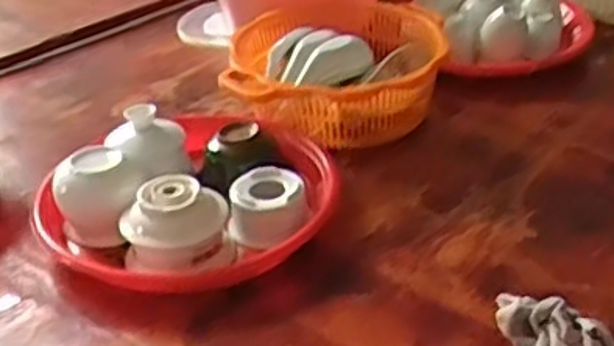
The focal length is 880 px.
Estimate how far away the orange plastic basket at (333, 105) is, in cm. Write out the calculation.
Edges: (219, 78), (445, 61)
Actual size: about 22.9 cm
Size in the image = sqrt((445 - 219)^2 + (78 - 61)^2) = 227 px
Depth = focal length * actual size / size in the image = 880 * 22.9 / 227 = 88.8 cm
